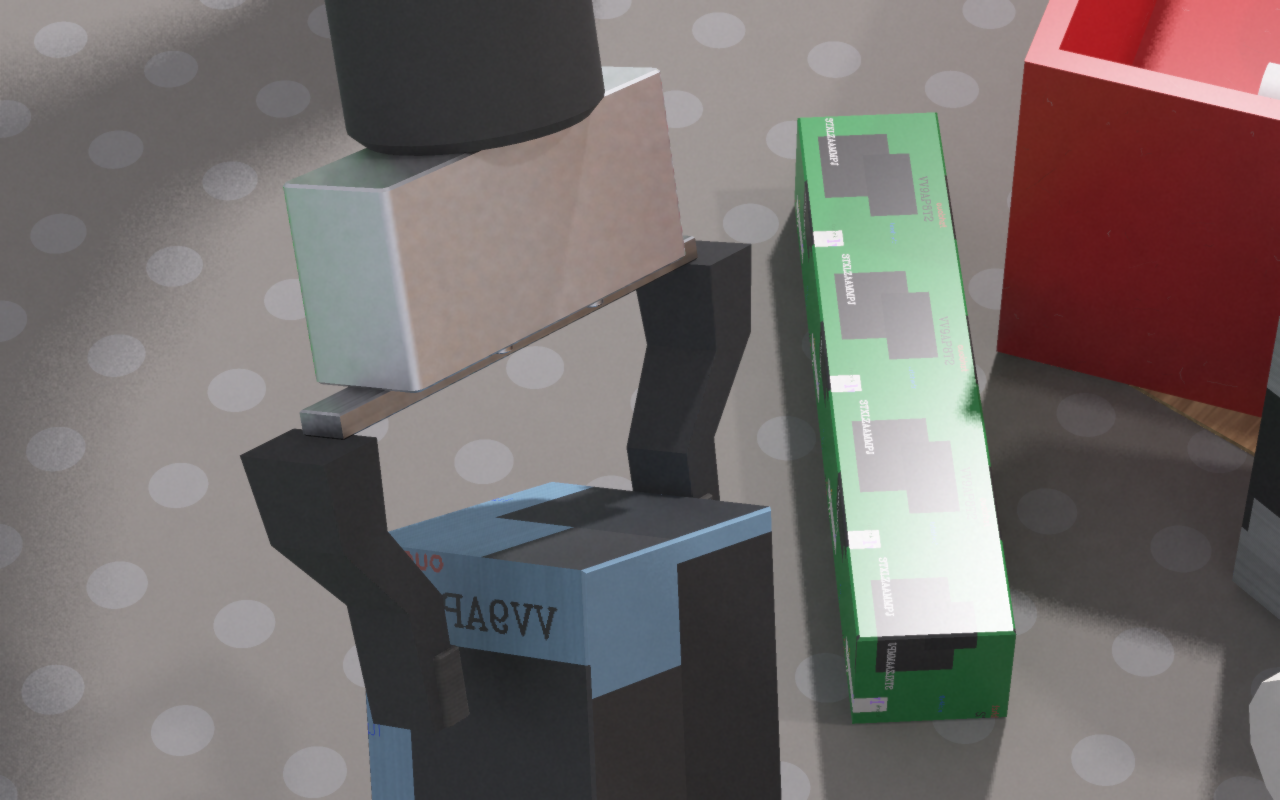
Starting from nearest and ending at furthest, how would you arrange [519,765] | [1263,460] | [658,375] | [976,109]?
[519,765] < [658,375] < [1263,460] < [976,109]

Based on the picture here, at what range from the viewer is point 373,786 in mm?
853

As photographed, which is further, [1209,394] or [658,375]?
[1209,394]

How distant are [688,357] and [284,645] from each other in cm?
21.2

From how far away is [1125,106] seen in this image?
102.4 cm

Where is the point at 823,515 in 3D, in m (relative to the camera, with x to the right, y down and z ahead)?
(0.054, 0.034, 1.072)

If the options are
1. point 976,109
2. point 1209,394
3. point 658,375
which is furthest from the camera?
point 976,109

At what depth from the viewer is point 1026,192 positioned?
1061mm

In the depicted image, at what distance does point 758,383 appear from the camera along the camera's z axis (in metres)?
1.108

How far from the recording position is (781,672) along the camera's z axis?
1034 mm

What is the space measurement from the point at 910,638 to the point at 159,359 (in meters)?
0.264

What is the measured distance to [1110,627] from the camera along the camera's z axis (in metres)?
1.044

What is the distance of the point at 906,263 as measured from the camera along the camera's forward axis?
1.087m

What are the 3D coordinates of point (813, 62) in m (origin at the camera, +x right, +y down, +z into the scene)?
(0.057, -0.111, 1.203)

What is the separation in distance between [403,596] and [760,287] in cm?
36.2

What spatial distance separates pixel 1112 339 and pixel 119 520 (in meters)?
0.300

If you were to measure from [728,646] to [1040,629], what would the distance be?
0.707ft

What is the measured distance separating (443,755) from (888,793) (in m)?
0.204

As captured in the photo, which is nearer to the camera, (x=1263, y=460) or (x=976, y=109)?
(x=1263, y=460)

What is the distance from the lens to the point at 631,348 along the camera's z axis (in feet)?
3.666

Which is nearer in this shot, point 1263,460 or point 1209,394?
point 1263,460

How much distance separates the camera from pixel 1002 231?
45.28 inches

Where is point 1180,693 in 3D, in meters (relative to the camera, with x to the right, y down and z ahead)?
(0.152, 0.083, 1.028)
